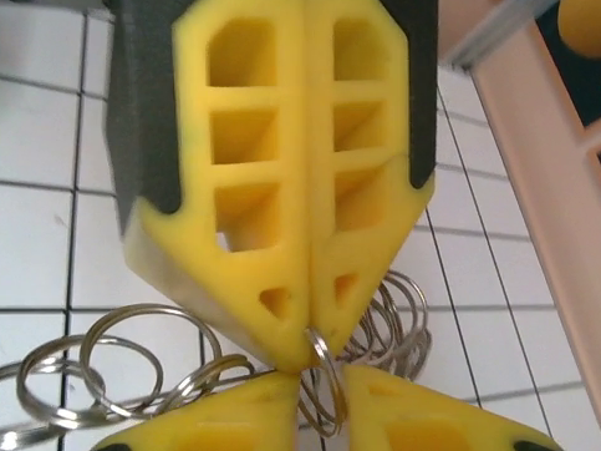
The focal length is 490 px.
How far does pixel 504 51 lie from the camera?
82.1 centimetres

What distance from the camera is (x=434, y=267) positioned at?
57.6cm

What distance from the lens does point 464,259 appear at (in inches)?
23.98

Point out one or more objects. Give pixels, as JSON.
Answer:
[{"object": "thin keyring", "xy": [327, 388]}]

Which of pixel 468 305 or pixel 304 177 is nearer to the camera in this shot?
pixel 304 177

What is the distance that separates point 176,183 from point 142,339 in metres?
0.340

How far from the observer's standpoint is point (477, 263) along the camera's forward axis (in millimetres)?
618

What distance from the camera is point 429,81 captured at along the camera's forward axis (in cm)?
8.4

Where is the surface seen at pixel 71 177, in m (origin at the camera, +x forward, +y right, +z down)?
(0.404, -0.188, -0.039)

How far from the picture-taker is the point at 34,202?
381 millimetres

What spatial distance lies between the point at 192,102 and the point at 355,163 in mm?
27

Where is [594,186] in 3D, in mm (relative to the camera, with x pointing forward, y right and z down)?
(672, 410, -55)

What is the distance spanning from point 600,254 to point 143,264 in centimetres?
71.9

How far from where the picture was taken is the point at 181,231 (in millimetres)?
69

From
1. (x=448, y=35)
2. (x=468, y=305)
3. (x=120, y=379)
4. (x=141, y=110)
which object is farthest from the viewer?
(x=448, y=35)

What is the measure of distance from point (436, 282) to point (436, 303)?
2.7 cm

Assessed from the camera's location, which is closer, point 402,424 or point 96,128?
point 402,424

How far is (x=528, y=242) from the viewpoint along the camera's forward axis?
2.278 feet
